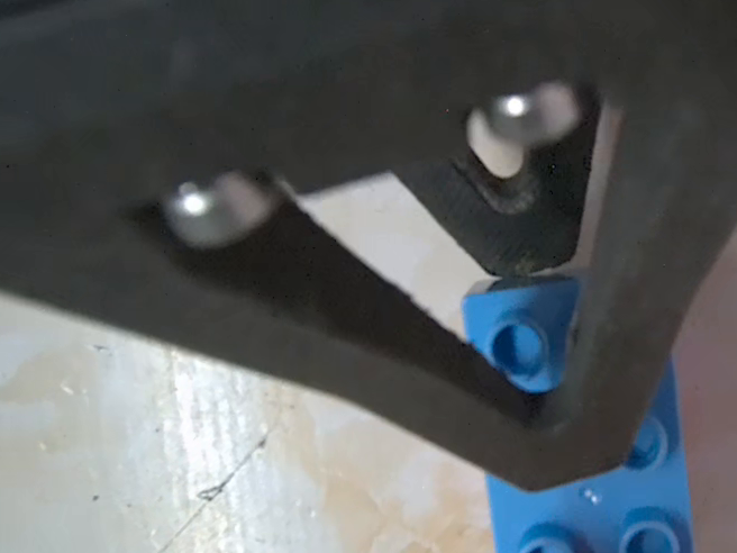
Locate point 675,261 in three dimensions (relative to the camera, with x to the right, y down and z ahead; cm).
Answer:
(2.8, -0.2, 6.5)

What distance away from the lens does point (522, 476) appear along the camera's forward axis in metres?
0.098

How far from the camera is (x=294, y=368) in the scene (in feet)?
0.250

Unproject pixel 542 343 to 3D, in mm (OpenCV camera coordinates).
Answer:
(26, 9, 114)

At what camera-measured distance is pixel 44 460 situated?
0.574ft

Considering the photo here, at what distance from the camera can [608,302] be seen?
0.072 m

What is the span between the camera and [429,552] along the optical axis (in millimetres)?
160

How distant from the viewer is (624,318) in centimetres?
7.3

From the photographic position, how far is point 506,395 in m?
0.091

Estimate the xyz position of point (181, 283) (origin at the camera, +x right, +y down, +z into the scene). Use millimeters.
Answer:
(-13, 1, 64)

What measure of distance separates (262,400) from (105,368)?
30mm

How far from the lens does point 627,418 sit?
0.289ft

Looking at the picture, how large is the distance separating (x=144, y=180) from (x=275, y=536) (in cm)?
12.5

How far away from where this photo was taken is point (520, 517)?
0.380 ft
